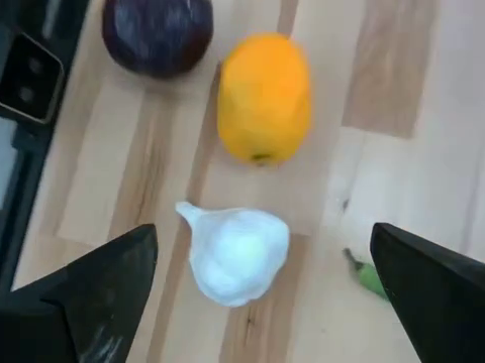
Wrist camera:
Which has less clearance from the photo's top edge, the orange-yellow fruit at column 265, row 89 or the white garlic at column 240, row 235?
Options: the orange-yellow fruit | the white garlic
the orange-yellow fruit

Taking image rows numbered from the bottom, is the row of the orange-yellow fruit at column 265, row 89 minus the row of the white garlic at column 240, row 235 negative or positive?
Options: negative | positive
positive

